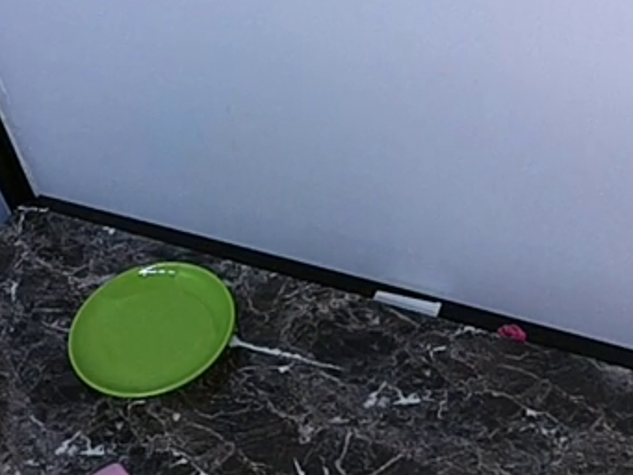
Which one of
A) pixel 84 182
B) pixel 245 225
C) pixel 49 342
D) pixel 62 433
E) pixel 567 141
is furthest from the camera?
pixel 84 182

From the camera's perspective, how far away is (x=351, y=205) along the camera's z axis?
0.55 m

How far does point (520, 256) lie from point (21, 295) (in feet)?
1.58

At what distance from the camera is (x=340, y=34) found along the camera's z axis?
0.44m

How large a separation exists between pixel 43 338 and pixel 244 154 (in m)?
0.25

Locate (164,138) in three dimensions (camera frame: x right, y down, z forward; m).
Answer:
(-0.145, -0.096, 0.593)

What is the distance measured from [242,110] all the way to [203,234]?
6.98 inches

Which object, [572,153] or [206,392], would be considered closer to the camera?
[572,153]

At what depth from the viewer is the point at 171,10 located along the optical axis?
0.49 m

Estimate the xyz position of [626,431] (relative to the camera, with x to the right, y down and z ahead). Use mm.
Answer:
(237, 144, 429)

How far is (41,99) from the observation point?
63.4cm

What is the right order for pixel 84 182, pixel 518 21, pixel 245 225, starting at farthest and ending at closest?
1. pixel 84 182
2. pixel 245 225
3. pixel 518 21

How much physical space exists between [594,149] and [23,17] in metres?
0.53

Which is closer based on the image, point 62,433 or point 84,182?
point 62,433

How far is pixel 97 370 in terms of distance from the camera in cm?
50.7

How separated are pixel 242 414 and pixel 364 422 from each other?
9.5cm

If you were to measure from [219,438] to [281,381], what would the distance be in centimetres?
6.9

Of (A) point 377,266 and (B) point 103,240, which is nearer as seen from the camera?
(A) point 377,266

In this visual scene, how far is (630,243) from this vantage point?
446 mm

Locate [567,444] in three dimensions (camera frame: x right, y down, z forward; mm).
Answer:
(187, 150, 429)

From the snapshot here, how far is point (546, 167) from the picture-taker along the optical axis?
1.443 ft

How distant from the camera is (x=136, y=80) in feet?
1.84

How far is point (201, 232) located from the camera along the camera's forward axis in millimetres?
661
